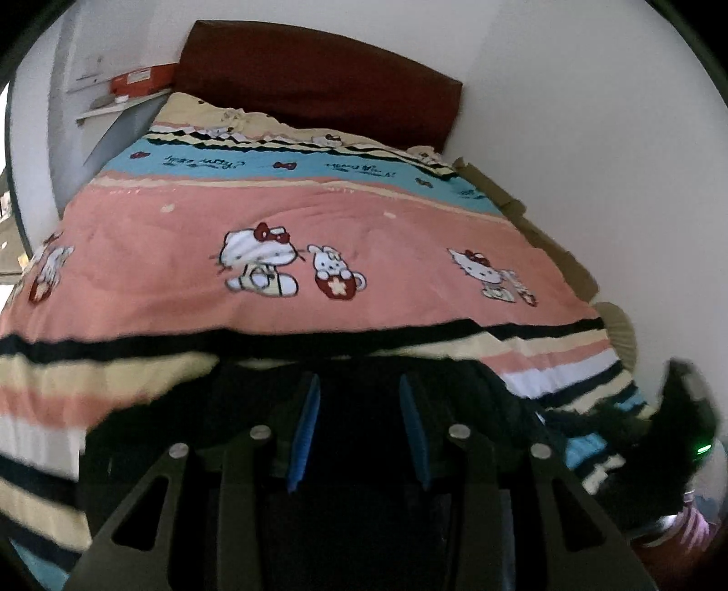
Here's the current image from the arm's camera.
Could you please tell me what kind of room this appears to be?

A bedroom

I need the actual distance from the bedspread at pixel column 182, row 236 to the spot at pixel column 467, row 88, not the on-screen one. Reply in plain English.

Straight line: 1671 mm.

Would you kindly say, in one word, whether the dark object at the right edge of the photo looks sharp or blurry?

Blurry

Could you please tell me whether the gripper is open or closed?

The gripper is open.

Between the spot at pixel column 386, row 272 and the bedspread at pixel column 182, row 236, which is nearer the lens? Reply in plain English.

The nearer one is the bedspread at pixel column 182, row 236.

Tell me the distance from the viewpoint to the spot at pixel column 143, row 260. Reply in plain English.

Roughly 337 mm.

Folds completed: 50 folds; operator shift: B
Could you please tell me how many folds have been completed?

50 folds

